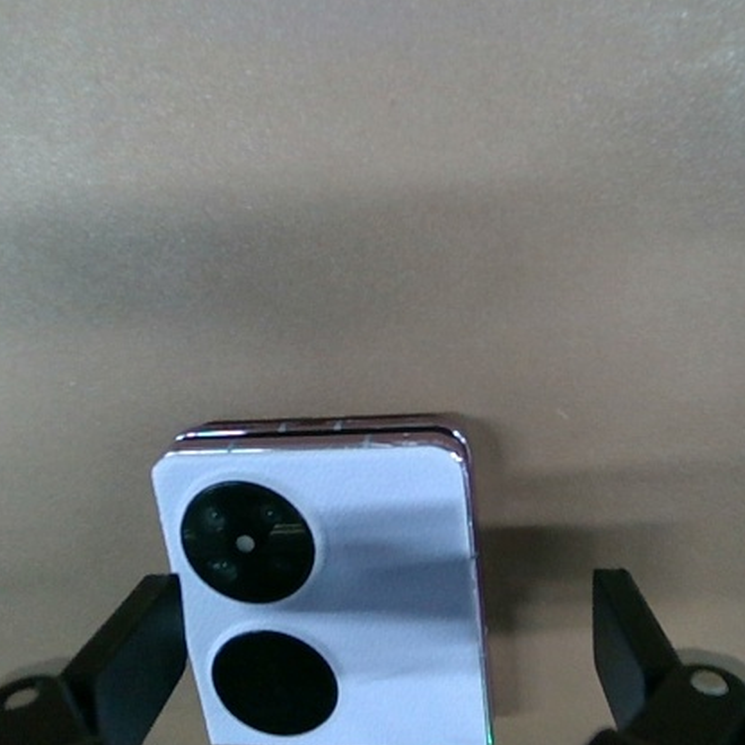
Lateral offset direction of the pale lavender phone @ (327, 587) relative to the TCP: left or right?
Should be left.
